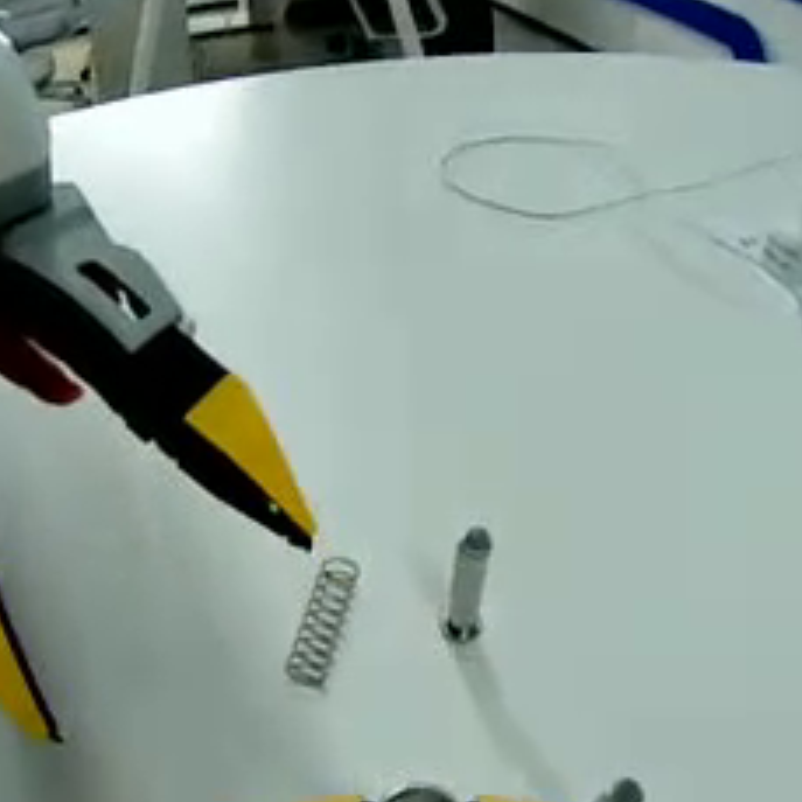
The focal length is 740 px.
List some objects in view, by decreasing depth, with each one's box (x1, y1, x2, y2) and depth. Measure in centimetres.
- metal pin: [441, 525, 494, 644], 27.5 cm
- metal spring: [284, 557, 361, 690], 27.2 cm

